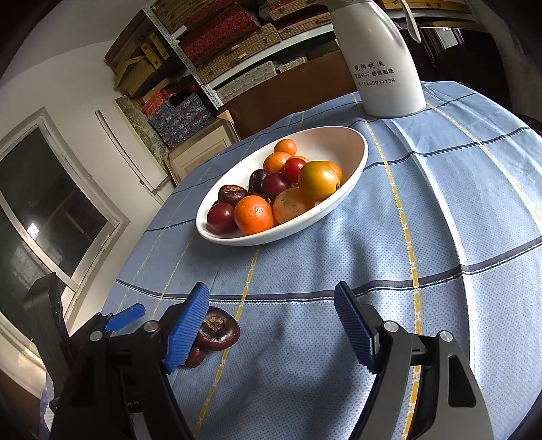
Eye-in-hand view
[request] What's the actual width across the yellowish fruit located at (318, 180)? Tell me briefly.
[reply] About 3.5 centimeters, judging by the image.
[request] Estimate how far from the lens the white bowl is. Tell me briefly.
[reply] About 27.1 centimeters.
